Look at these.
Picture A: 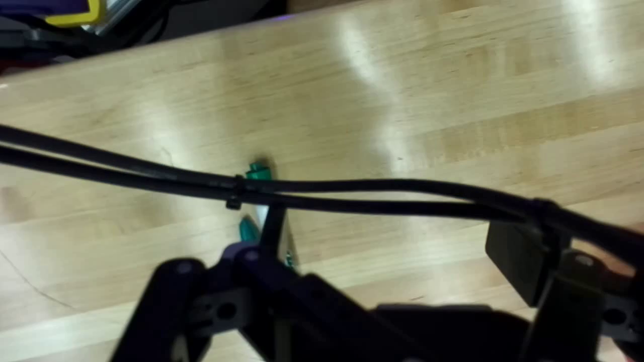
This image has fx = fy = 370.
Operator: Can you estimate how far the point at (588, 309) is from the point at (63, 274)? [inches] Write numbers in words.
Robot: thirteen inches
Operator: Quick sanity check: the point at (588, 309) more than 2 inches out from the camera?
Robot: yes
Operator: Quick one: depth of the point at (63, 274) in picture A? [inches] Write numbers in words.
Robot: eleven inches
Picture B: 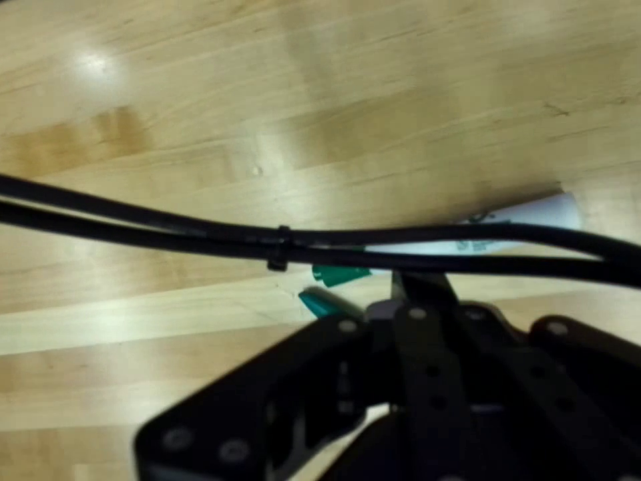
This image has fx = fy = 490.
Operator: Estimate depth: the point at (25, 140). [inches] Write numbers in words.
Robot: eleven inches
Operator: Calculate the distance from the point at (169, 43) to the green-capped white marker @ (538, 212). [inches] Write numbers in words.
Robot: eight inches
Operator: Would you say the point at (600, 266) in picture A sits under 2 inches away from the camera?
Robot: no
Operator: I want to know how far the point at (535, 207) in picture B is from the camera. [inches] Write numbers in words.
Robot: eight inches
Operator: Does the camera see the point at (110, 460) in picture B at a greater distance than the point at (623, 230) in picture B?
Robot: yes
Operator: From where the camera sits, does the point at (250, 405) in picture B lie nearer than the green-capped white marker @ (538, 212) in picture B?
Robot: yes
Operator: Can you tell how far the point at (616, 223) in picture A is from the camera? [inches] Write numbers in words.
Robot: eleven inches
